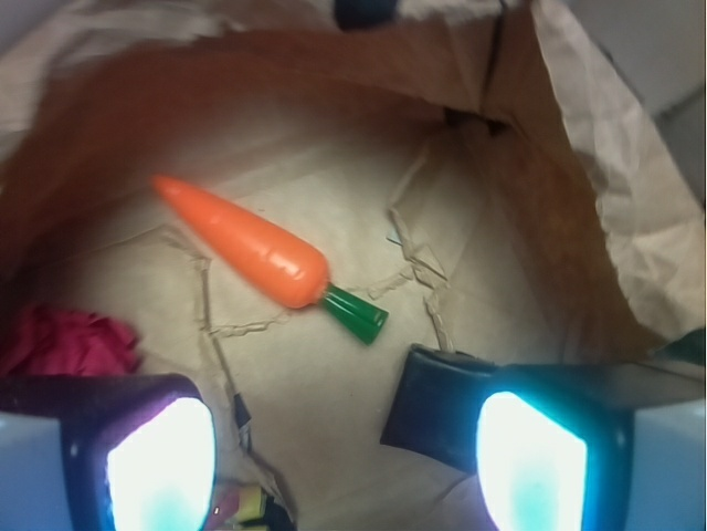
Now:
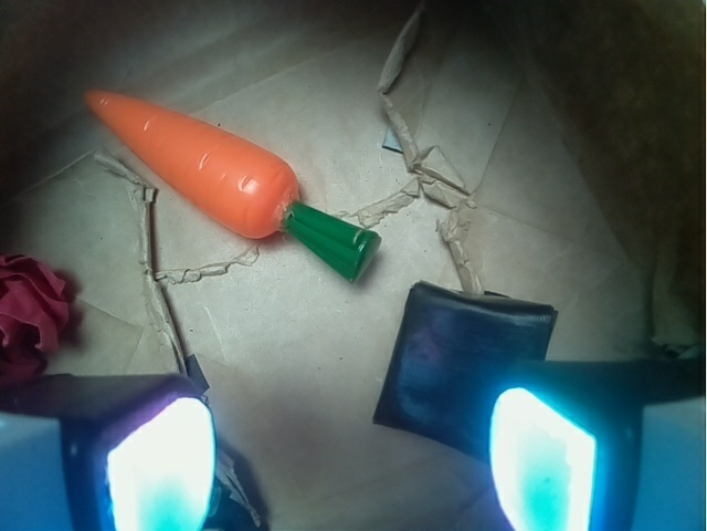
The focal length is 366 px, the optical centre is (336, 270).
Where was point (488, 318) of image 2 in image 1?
[460, 374]
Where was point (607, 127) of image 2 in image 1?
[542, 239]
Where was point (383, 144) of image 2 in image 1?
[387, 237]
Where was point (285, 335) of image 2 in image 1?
[311, 378]
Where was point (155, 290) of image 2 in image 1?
[210, 343]
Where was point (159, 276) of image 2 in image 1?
[212, 330]
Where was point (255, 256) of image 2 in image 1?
[288, 317]
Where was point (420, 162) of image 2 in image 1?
[414, 254]
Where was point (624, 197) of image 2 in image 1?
[550, 287]
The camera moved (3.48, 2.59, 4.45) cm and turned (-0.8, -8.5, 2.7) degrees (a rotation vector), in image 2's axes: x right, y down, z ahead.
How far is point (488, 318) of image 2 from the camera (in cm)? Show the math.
In image 1: (460, 374)
Lens distortion: small
Corrected for the turn = (460, 374) rotated by (0.8, 8.5, -2.7) degrees = (529, 367)
Disparity in y = 367 - 318 = 49 px
Pixels from centre = 367 - 270 = 97 px
Depth = (focal length * move down - pixels from centre * move ahead) / disparity = (366 * 2.59 - 97 * 4.45) / 49 = (947.94 - 431.65) / 49 = 516.29 / 49 = 10.5 cm
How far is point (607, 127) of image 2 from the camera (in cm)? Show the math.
In image 1: (542, 239)
Lens distortion: too large to triangulate
Depth ≈ 11.9 cm
